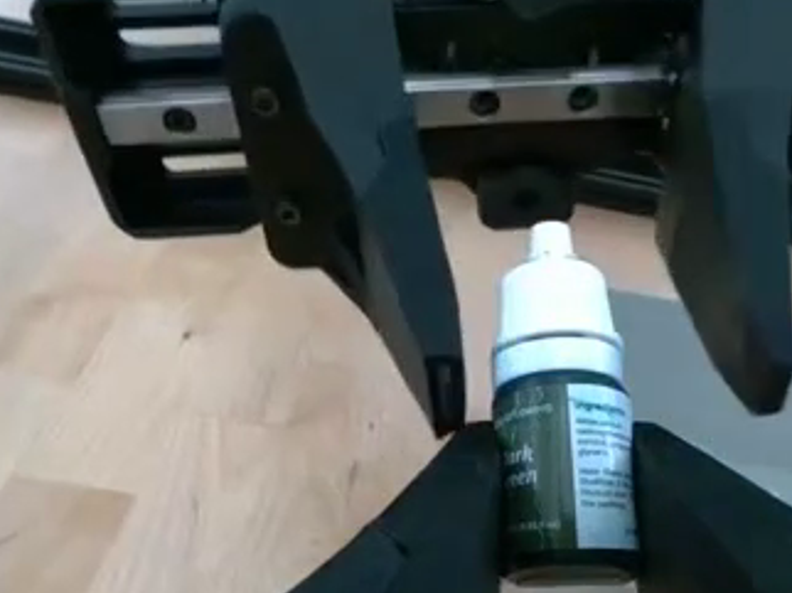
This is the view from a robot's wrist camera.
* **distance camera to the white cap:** 4 inches
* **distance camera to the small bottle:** 4 inches
